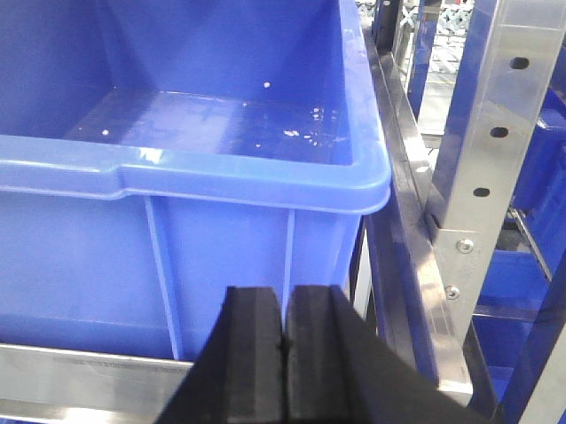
Prompt: Please verify whether the lens is less than 10 centimeters from the perforated steel post at [483, 142]. (yes/no)
Response: No

Prompt: Determine whether the spot at [351, 188] or the spot at [423, 287] is closer to the camera.
Response: The spot at [351, 188]

Prompt: Hey, which is nearer the camera, the spot at [59, 124] or the spot at [169, 179]?
Response: The spot at [169, 179]

Prompt: From this vantage point, how far off is the spot at [199, 58]? In cm, please.
Response: Around 60.3 centimeters

Prompt: What's the as-the-crow-flies distance from the perforated steel post at [483, 142] to the spot at [351, 188]? In cm, please.
Response: Around 19.0 centimeters

Prompt: What's the spatial distance between the spot at [59, 124] and the spot at [199, 58]? In cm, please.
Response: Around 20.2 centimeters

